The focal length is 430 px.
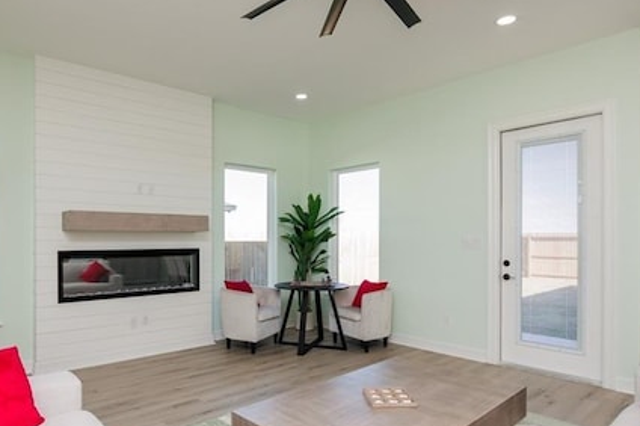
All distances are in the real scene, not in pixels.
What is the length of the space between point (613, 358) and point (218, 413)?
3.26 metres

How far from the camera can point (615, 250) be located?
3.84m

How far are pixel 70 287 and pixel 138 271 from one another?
69 centimetres

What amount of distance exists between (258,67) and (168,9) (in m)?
1.22

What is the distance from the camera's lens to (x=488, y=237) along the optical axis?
4.48m

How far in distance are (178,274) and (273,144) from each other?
2210 mm

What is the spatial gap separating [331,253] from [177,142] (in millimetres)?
2534

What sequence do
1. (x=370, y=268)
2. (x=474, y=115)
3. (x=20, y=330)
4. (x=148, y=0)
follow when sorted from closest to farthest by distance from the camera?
(x=148, y=0)
(x=20, y=330)
(x=474, y=115)
(x=370, y=268)

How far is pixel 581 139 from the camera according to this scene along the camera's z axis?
4.10 metres

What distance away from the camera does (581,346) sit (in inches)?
157

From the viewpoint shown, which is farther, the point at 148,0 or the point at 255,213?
the point at 255,213

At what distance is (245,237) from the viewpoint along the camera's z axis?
5633 millimetres

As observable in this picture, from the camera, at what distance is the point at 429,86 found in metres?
5.01

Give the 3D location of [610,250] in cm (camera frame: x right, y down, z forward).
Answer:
(240, 32, 385)

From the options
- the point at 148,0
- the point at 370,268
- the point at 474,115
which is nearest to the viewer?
the point at 148,0

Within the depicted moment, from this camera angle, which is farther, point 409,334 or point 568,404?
point 409,334

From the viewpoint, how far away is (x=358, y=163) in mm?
5721

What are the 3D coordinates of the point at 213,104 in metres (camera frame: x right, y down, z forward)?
(-1.33, -1.32, 5.26)

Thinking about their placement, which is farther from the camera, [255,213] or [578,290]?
[255,213]

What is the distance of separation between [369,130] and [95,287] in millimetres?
3702

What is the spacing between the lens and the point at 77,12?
10.3 feet

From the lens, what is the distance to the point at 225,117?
539 centimetres

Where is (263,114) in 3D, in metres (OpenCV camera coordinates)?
(-0.78, -1.31, 5.79)
